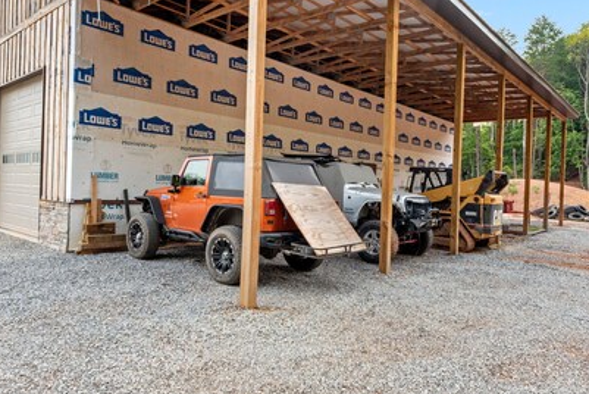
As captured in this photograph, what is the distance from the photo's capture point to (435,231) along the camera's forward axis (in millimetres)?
10401

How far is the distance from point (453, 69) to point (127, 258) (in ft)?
36.1

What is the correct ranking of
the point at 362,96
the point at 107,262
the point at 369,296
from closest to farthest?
the point at 369,296 < the point at 107,262 < the point at 362,96

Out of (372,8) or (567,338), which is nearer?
(567,338)

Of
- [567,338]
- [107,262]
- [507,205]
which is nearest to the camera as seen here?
[567,338]

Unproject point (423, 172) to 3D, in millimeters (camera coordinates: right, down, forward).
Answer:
(3355, -638, 11054)

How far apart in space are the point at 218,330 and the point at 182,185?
335 cm

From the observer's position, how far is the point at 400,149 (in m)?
18.6

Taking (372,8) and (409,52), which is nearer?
(372,8)

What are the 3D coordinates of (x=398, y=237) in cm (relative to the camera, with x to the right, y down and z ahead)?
(210, 81, 861)

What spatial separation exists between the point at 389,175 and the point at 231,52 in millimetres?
6478

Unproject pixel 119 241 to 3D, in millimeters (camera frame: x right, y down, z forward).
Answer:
(-3530, 899, 8551)

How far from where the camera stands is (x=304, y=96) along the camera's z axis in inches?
553

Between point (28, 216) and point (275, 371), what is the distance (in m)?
8.90

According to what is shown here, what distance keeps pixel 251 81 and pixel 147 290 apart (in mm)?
3017

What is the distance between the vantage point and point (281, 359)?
3530mm

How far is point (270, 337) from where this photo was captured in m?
4.03

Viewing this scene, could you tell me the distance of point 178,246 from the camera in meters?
9.20

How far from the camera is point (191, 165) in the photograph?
7104 mm

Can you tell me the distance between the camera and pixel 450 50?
11339 millimetres

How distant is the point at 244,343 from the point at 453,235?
700cm

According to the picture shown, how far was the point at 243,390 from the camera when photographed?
2.97 meters

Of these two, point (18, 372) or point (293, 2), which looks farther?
point (293, 2)
